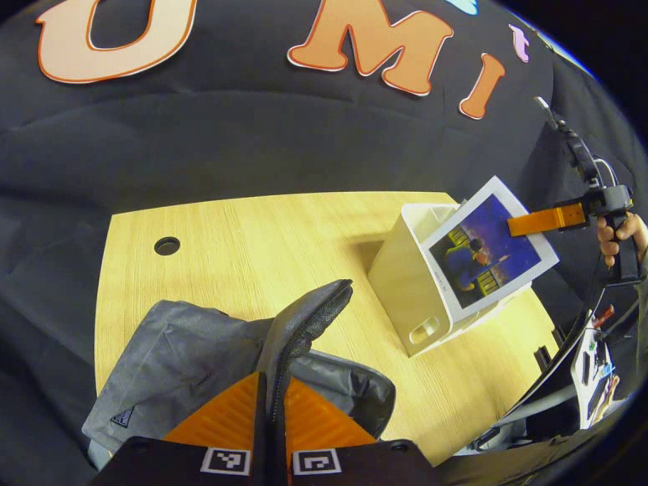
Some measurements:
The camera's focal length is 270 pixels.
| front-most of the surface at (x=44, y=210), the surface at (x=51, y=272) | the surface at (x=44, y=210) |
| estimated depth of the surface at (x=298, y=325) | 14.2 centimeters |
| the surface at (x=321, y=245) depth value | 64.6 centimeters |
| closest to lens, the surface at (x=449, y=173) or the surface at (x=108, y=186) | the surface at (x=108, y=186) |
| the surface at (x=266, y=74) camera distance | 41.7 centimeters |
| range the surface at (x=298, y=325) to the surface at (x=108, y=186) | 59.4 centimeters |
